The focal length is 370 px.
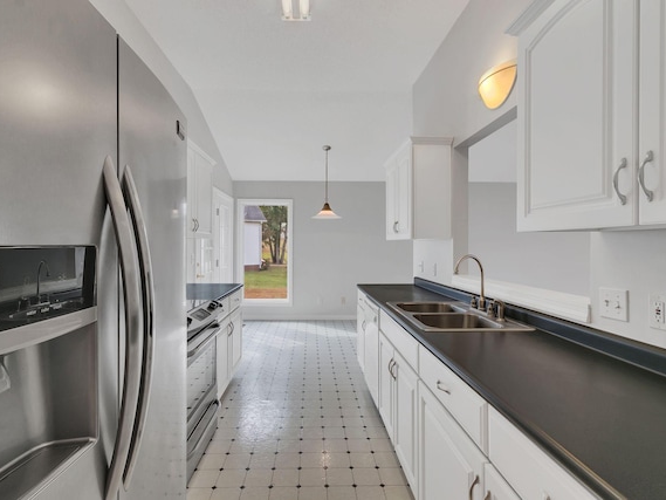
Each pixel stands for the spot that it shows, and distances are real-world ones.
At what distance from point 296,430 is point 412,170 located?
2072 mm

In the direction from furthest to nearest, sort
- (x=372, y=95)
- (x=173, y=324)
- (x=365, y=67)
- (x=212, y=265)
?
(x=212, y=265), (x=372, y=95), (x=365, y=67), (x=173, y=324)

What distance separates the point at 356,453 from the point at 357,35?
304cm

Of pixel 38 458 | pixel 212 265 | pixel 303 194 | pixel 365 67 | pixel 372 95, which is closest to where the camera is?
pixel 38 458

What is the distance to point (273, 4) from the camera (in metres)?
2.57

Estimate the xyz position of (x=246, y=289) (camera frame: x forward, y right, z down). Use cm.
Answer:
(633, -152, 70)

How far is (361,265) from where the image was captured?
636cm

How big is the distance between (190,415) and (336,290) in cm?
449

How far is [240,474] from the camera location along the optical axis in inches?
81.0

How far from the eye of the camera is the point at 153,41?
9.56 feet

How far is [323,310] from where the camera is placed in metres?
6.30

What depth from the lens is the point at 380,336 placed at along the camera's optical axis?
8.24 ft

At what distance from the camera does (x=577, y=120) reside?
111 centimetres

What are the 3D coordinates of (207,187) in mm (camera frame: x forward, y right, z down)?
(3006, -1045, -515)

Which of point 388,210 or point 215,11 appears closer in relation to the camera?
point 215,11

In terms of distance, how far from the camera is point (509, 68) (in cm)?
198

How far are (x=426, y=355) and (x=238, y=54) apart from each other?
9.78ft

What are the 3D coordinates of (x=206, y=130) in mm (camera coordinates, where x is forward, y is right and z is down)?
(4712, -1653, -1556)

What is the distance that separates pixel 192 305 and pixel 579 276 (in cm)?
529

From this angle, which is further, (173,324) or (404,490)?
(404,490)

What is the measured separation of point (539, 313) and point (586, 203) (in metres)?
0.86

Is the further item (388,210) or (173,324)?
(388,210)

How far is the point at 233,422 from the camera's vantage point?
2650mm
